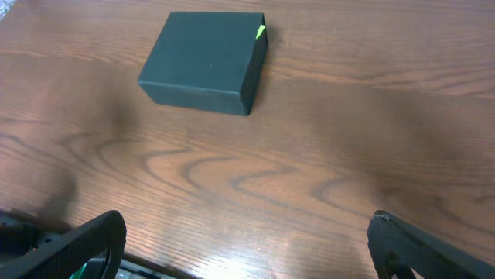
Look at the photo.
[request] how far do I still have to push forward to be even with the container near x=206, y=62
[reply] 38.8 cm
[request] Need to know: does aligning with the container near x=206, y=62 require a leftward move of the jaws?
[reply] Yes
